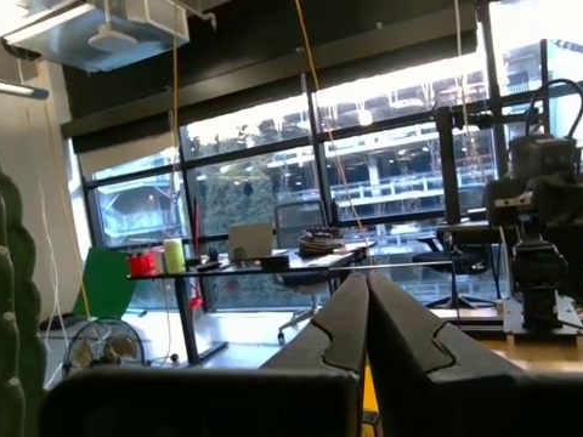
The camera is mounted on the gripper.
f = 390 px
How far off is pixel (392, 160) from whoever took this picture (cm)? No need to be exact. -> Depth: 319 centimetres.
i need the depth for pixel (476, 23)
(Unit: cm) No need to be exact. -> 280 centimetres, roughly.
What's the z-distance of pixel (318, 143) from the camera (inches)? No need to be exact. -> 134 inches or so.
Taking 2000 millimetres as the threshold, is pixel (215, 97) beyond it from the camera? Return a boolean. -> true
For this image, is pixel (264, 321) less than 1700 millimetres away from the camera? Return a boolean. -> false
